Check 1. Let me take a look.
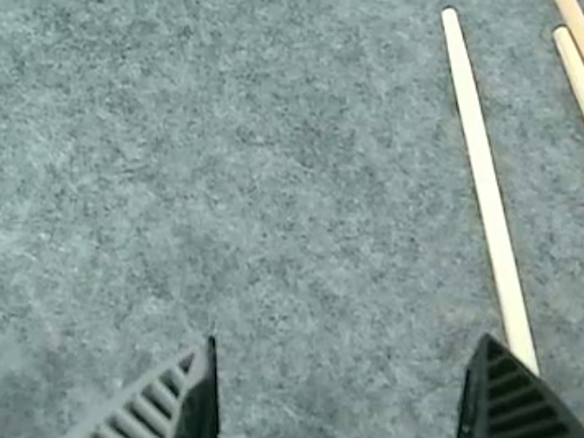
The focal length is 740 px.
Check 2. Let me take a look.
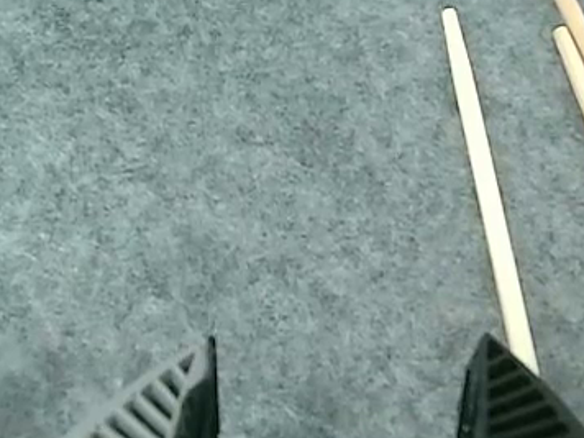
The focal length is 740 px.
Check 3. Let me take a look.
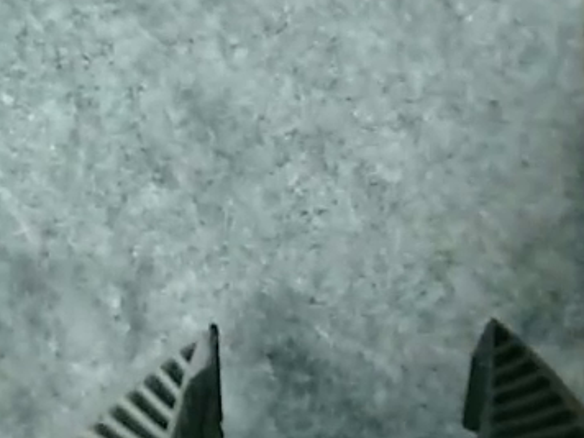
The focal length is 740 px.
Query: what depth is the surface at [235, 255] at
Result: 136mm or so.
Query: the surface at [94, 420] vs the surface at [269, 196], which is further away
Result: The surface at [269, 196], by depth.
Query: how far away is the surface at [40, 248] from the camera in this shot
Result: It's about 133mm away.
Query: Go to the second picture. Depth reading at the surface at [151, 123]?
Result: The depth is 185mm.
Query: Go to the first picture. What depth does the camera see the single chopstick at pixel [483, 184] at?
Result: Roughly 189mm.
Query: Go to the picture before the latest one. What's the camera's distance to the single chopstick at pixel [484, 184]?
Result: It's 189mm away.
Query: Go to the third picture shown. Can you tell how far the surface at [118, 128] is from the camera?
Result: Close to 136mm.
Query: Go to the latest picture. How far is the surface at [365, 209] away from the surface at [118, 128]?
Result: About 47mm.
